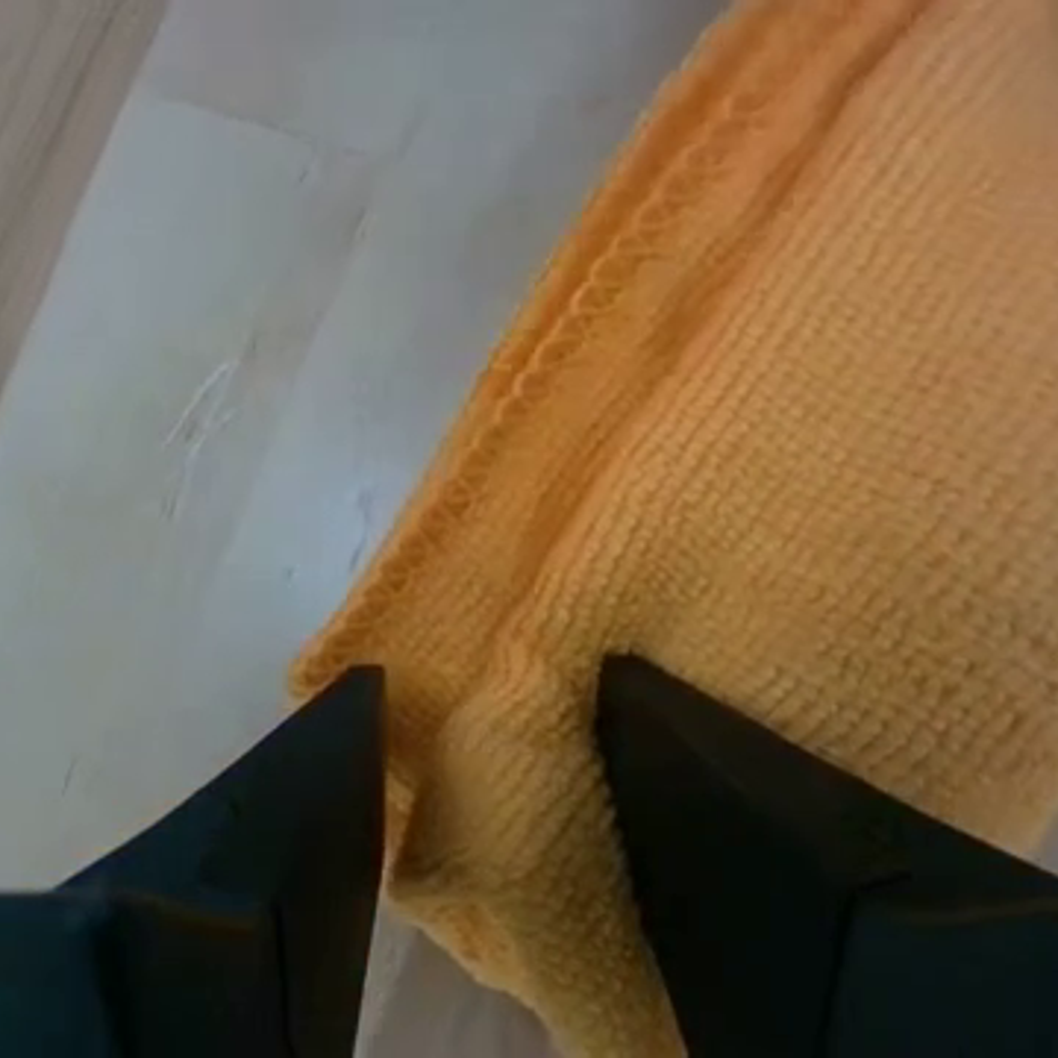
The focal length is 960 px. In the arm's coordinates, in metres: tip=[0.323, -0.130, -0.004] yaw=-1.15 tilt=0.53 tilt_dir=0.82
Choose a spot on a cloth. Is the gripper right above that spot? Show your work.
Cloth: pixel (900, 407)
Going straight down, the gripper lands at: (489, 705)
Offset right in the image ≈ 0.044 m
Offset up in the image ≈ 0.030 m
Image right, in the arm's axes = (cos(yaw), sin(yaw)) = (cos(-1.15), sin(-1.15)) = (0.408, -0.913)
Image up, in the arm's axes = (-sin(yaw), cos(yaw)) = (0.913, 0.408)
Move = offset right * image right + offset up * image up = 0.044 * (0.408, -0.913) + 0.030 * (0.913, 0.408) = (0.045, -0.028) m
Target = tip + move = (0.323, -0.130) + (0.045, -0.028) = (0.368, -0.158) m
Length of the move = sqrt(0.045^2 + (-0.028)^2) = 0.053 m
Lined up (within 0.02 m)? 0.053 >= 0.02, so no
